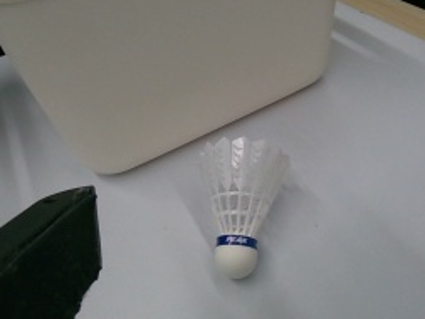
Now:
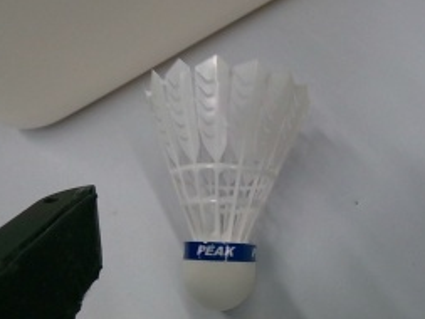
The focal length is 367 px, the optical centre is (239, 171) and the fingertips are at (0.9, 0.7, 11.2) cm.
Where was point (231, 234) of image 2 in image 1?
[245, 232]
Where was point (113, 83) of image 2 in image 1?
[168, 147]
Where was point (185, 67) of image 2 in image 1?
[227, 141]
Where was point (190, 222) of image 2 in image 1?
[221, 225]
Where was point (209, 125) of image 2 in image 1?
[237, 171]
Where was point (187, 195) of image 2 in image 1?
[221, 209]
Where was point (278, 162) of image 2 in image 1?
[272, 196]
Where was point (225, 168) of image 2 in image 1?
[244, 195]
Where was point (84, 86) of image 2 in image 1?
[152, 148]
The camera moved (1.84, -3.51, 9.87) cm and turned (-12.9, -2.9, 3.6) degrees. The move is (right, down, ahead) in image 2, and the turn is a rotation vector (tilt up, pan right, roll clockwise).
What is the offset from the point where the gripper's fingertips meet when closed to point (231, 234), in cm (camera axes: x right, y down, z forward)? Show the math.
Match in image 1: (245, 232)
Lens distortion: small
With the camera's turn undone = (245, 232) rotated by (12.9, 2.9, -3.6) degrees = (265, 148)
Shift in y = 148 - 234 = -86 px
Pixels from centre = 148 - 171 = -23 px
Depth = (focal length × move down - pixels from centre × move ahead) / shift = (367 × (-3.51) - (-23) × 9.87) / (-86) = (-1288.17 - (-227.01)) / (-86) = -1061.16 / (-86) = 12.3 cm
Right of the camera = (x - centre x) × depth / focal length = (231 - 239) × 12.3 / 367 = -0.3 cm
Down from the camera = (y - centre y) × depth / focal length = (234 - 171) × 12.3 / 367 = 2.1 cm
From the fingertips = (right, down, depth) - fingertips = (-0.3, 2.1, 12.3) - (0.9, 0.7, 11.2) = (-1.2, 1.4, 1.1) cm
Would the fingertips close on that exact spot? maybe
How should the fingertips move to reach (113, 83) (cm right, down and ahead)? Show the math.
Match in image 1: (168, 147)
Lens distortion: small
With the camera's turn undone = (168, 147) rotated by (12.9, 2.9, -3.6) degrees = (181, 66)
Shift in x = 181 - 113 = 68 px
Pixels from centre = 181 - 239 = -58 px
Depth = (focal length × move right - pixels from centre × move ahead) / shift = (367 × 1.84 - (-58) × 9.87) / 68 = (675.28 - (-572.46)) / 68 = 1247.74 / 68 = 18.3 cm
Right of the camera = (x - centre x) × depth / focal length = (113 - 239) × 18.3 / 367 = -6.3 cm
Down from the camera = (y - centre y) × depth / focal length = (83 - 171) × 18.3 / 367 = -4.4 cm
From the fingertips = (right, down, depth) - fingertips = (-6.3, -4.4, 18.3) - (0.9, 0.7, 11.2) = (-7.2, -5.1, 7.1) cm
Would the fingertips close on that exact spot? no
